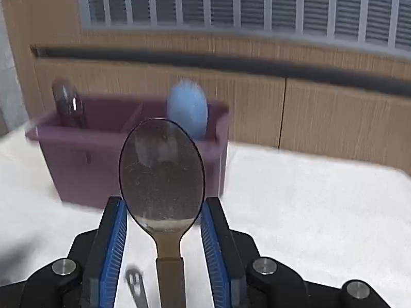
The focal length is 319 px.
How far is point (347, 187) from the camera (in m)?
0.325
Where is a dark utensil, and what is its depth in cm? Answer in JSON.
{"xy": [68, 103], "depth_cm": 33.7}
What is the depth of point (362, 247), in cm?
24.8
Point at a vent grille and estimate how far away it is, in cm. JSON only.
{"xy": [294, 19], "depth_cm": 32.6}
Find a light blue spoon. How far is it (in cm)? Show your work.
Pixel: (188, 106)
Edge pixels: (166, 110), (208, 110)
Apparent span = 208 - 166 = 42 px
Physical span ≈ 3.2 cm
Distance from the camera = focal length · physical span / apparent span = 319 · 3.2 / 42 = 24.3 cm
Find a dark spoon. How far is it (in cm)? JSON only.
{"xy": [161, 175], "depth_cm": 12.1}
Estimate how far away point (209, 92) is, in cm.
42.5
